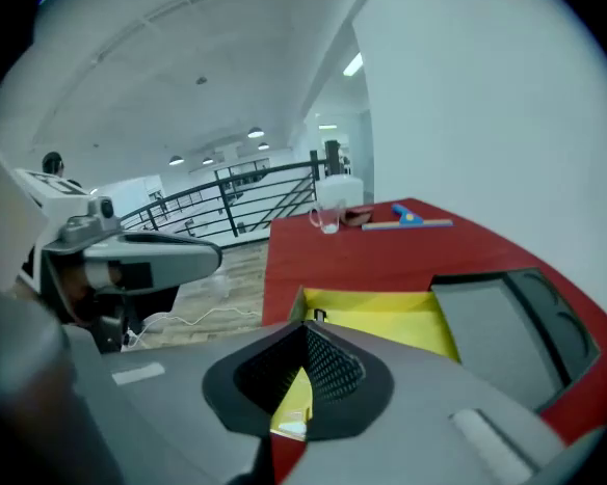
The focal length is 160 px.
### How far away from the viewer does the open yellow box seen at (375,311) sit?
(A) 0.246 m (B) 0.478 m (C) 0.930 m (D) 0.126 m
A

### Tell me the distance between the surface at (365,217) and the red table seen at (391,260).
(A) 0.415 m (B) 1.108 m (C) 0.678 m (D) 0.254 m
D

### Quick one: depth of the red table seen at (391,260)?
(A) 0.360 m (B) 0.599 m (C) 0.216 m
A

